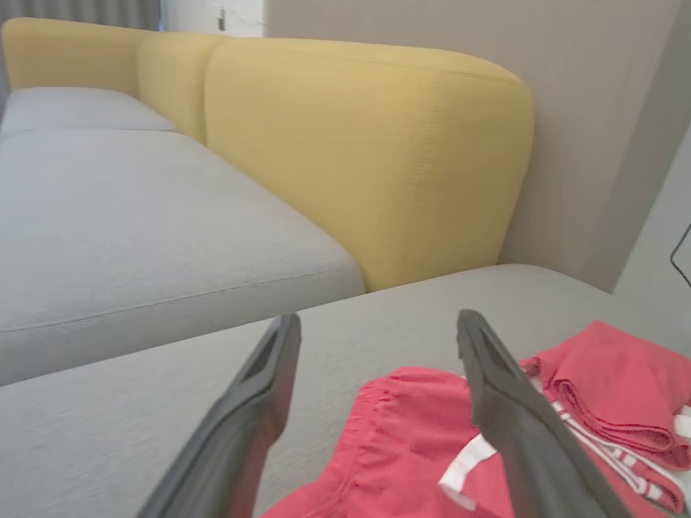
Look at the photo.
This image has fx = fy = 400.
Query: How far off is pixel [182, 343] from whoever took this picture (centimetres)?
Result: ~39.4 centimetres
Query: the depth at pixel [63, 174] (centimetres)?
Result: ~82.7 centimetres
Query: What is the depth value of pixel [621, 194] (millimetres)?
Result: ~680 millimetres
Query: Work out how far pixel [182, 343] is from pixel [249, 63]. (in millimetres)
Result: ~916 millimetres
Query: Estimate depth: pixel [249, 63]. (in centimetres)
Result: ~107.8 centimetres
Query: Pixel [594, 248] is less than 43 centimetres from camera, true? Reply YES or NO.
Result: NO
